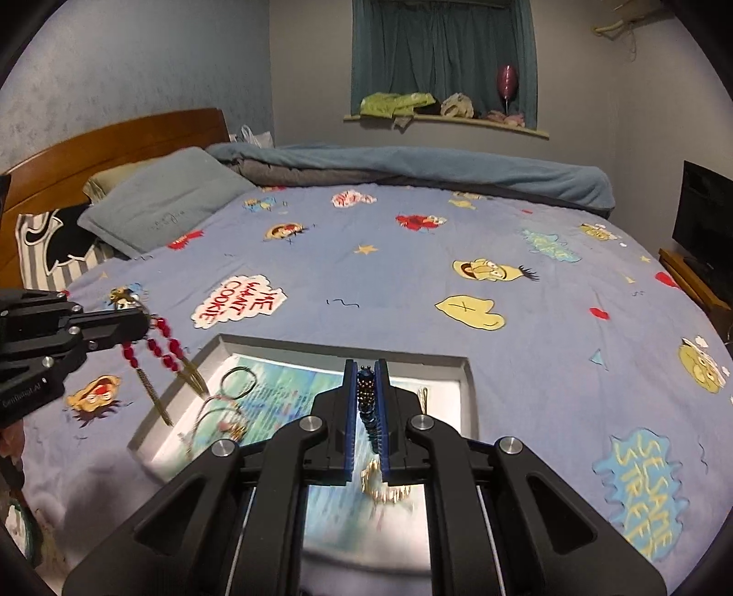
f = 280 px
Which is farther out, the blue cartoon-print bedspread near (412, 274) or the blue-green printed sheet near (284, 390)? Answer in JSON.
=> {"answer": "blue cartoon-print bedspread"}
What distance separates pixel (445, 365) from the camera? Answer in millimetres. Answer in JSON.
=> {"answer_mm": 262}
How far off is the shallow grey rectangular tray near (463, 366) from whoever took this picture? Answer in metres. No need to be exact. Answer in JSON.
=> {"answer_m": 0.25}
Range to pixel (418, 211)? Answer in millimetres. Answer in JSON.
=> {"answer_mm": 769}
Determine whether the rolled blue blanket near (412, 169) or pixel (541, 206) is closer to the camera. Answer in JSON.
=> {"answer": "pixel (541, 206)"}
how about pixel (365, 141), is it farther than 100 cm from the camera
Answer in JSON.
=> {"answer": true}
